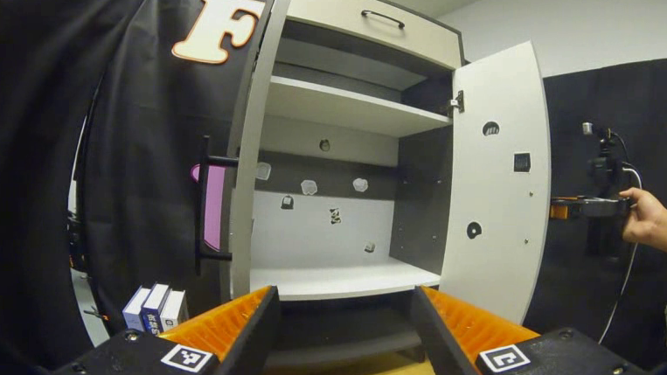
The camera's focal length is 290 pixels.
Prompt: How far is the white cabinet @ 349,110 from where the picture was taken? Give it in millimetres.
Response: Looks like 639 millimetres.

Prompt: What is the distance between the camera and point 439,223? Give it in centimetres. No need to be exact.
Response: That's 65 centimetres.

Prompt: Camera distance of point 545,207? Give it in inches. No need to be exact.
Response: Around 15 inches.

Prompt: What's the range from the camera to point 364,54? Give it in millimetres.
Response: That's 611 millimetres.

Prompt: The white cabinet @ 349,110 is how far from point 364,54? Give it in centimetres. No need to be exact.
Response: 17 centimetres

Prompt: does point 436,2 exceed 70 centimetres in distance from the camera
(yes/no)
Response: Yes.

